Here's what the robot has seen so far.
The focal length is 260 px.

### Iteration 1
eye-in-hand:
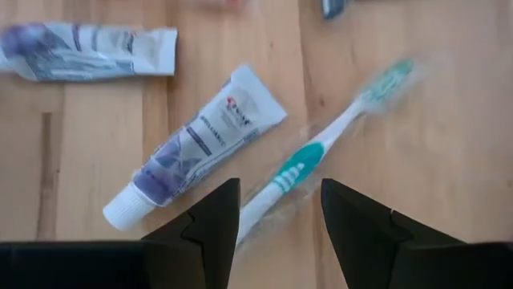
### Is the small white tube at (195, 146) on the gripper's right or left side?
left


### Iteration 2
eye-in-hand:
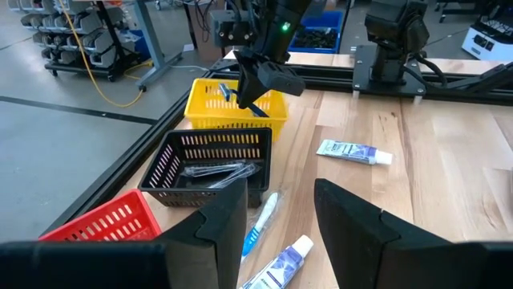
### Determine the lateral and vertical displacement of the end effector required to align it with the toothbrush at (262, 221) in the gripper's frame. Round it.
left: 1 centimetre and down: 13 centimetres

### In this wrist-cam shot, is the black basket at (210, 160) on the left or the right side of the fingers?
left

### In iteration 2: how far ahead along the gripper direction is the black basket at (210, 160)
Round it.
around 27 centimetres

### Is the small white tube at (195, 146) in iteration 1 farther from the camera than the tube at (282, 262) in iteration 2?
no

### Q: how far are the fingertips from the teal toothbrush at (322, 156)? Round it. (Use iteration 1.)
around 4 centimetres

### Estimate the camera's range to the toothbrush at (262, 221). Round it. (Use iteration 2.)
around 31 centimetres

